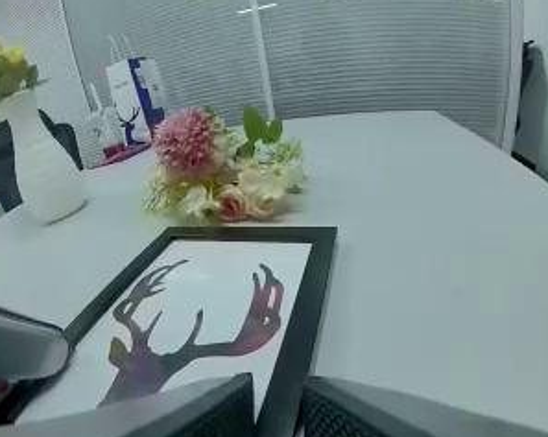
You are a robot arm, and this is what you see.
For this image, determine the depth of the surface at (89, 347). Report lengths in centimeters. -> 14 cm
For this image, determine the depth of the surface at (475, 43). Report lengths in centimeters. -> 94 cm
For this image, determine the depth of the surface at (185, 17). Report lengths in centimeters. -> 116 cm
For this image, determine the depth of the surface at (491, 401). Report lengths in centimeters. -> 9 cm
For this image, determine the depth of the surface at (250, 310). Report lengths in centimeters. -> 14 cm
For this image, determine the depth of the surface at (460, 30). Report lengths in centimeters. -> 94 cm
